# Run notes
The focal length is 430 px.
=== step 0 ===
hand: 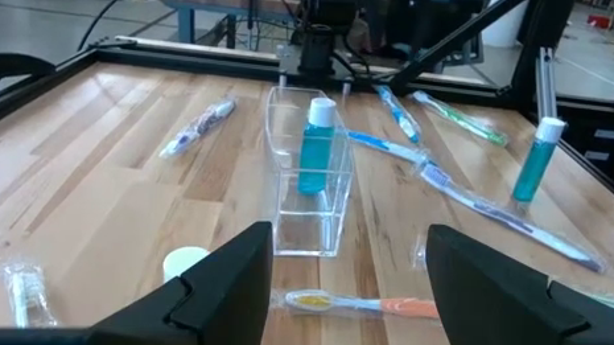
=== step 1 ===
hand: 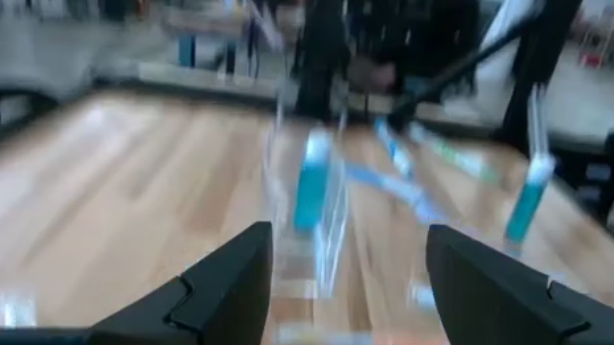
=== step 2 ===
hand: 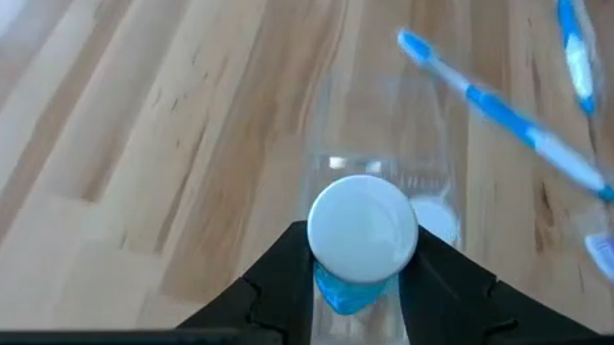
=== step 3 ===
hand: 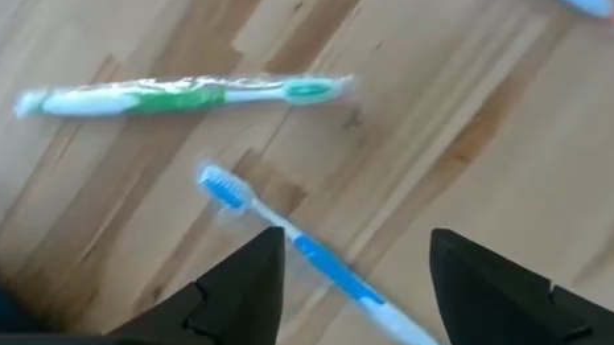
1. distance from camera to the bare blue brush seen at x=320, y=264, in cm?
It's about 24.6 centimeters away.
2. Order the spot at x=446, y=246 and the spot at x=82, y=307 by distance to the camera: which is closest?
The spot at x=446, y=246.
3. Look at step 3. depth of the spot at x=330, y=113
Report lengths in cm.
Maybe 23.9 centimeters.
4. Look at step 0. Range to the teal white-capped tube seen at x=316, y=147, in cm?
Its depth is about 39.3 centimeters.
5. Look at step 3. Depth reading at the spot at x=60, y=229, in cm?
25.9 centimeters, roughly.
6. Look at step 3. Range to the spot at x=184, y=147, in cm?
That's 24.8 centimeters.
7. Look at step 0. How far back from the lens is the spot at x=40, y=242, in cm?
Its depth is about 32.7 centimeters.
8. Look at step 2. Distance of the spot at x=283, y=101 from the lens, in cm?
Its depth is about 30.2 centimeters.
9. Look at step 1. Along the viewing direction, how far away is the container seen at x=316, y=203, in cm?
41.6 centimeters, roughly.
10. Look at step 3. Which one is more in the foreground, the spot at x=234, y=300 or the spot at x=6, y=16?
The spot at x=234, y=300.
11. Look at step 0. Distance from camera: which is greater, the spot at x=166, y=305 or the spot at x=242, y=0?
The farther one is the spot at x=242, y=0.
